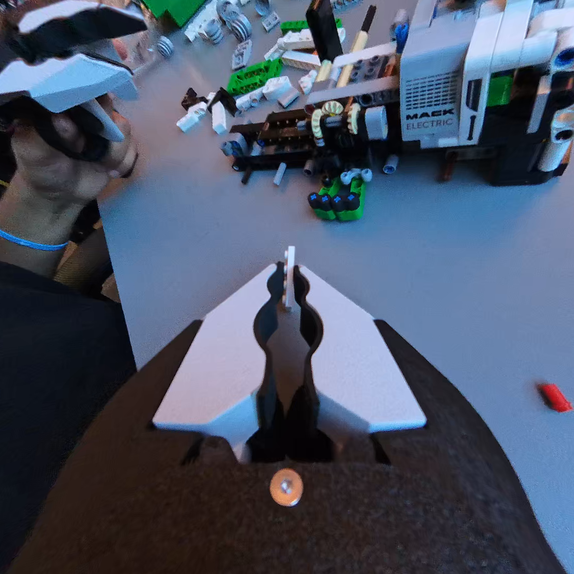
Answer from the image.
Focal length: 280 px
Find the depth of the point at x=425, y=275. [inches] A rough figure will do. 6
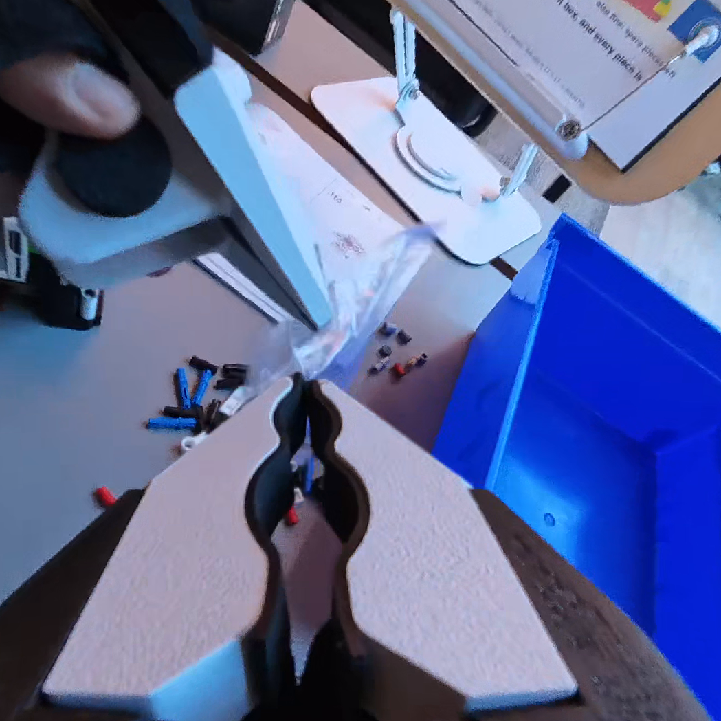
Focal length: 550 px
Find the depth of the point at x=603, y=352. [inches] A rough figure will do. 17
